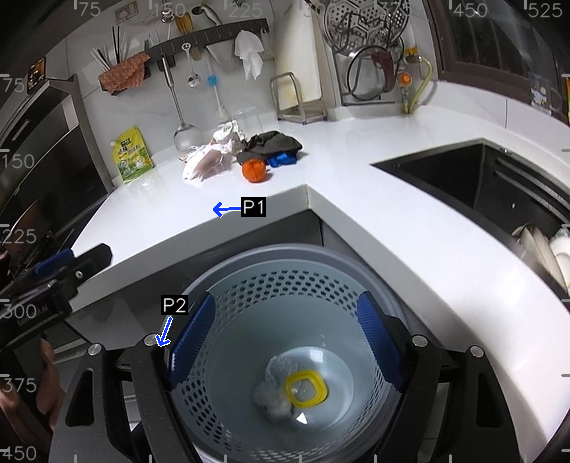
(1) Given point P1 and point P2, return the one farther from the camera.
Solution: Out of point P1 and point P2, the one further from the camera is point P1.
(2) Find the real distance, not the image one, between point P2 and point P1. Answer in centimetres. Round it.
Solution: The actual distance between point P2 and point P1 is close to 21 centimetres.
